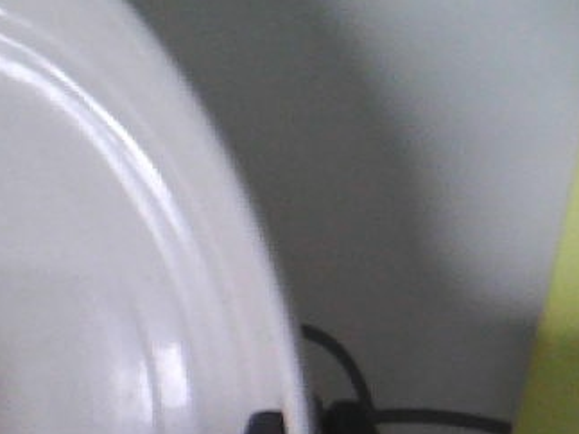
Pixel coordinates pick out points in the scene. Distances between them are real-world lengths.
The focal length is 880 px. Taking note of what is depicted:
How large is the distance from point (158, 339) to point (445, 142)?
0.200 feet

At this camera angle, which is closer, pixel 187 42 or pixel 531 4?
pixel 531 4

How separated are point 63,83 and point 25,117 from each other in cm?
1.1

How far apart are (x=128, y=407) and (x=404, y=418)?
47mm

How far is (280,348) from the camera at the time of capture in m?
0.117

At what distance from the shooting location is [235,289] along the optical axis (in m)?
0.135

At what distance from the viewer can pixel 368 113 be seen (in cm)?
16.5

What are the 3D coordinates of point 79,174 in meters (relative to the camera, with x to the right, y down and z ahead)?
(-0.036, -0.007, 0.151)

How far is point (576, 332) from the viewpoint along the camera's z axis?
13.9 centimetres

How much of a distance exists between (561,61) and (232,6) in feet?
0.224

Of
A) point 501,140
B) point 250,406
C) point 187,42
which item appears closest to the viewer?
point 250,406

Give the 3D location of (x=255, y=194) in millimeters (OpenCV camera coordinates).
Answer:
(-7, -4, 171)

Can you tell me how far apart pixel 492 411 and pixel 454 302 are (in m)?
0.019

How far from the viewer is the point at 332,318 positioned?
0.529ft

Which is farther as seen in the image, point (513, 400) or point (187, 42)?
point (187, 42)

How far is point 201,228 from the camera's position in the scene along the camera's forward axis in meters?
0.139

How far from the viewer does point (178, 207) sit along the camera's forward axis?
5.56 inches

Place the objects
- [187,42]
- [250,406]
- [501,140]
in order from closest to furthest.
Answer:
[250,406]
[501,140]
[187,42]

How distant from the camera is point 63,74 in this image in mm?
150

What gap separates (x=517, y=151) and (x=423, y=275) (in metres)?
0.027

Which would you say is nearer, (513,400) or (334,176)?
(513,400)

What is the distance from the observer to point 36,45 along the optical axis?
150 millimetres

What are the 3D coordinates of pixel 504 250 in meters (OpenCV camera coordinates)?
(0.037, 0.006, 0.149)
